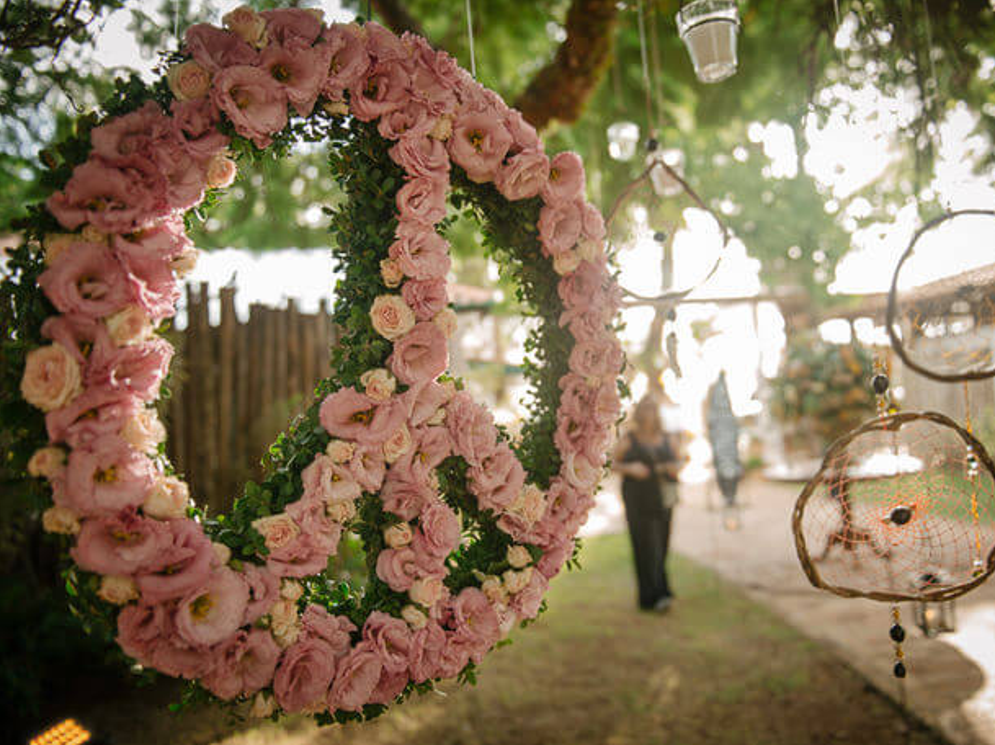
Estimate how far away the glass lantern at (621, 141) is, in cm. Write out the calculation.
Edges: (623, 121), (623, 161)
Real size: about 26.6 cm
Size in the image = 161 - 121 = 40 px
Focal length: about 620 px
Distance from the camera = focal length * real size / size in the image = 620 * 26.6 / 40 = 412.3 cm
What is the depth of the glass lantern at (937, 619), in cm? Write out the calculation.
Edges: (914, 619), (957, 619)
Real size: about 26.3 cm
Size in the image = 957 - 914 = 43 px
Distance from the camera = focal length * real size / size in the image = 620 * 26.3 / 43 = 379.2 cm
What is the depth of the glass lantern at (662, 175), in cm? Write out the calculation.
Edges: (649, 154), (672, 196)
Real size: about 21.6 cm
Size in the image = sqrt((672 - 649)^2 + (196 - 154)^2) = 48 px
Distance from the camera = focal length * real size / size in the image = 620 * 21.6 / 48 = 279.0 cm
